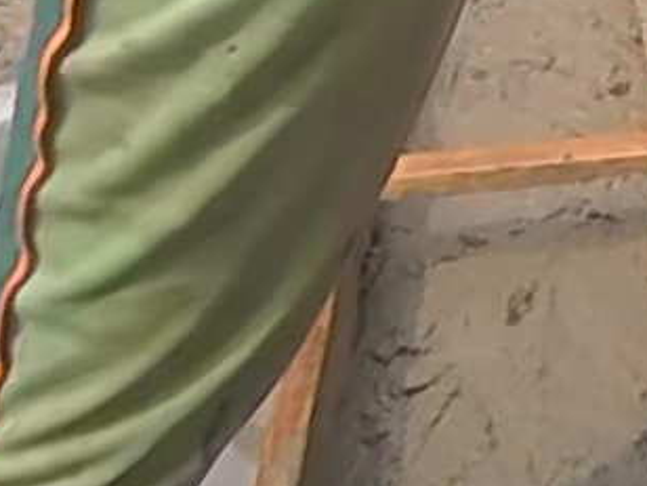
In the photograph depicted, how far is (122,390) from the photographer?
1.145 ft

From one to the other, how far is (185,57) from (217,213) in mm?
44

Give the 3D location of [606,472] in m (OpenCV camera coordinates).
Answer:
(0.143, 0.116, 0.619)

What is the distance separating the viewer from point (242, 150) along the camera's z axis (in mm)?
306

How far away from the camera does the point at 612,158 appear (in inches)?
27.85

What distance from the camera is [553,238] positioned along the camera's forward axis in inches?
31.26

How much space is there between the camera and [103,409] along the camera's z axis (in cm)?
35.1

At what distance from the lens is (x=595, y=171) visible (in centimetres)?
71.3

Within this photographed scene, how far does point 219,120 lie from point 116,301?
6.1 centimetres

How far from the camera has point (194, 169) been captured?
30.7 cm

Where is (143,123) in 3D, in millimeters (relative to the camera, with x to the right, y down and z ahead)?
(-41, -28, 301)

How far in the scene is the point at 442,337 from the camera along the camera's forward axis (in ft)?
2.383

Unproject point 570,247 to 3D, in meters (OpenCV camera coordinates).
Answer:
(0.158, 0.003, 0.785)

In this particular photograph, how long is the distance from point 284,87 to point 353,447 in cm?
40.0

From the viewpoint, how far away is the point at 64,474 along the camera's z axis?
0.359 metres

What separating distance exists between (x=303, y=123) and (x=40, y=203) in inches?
2.78
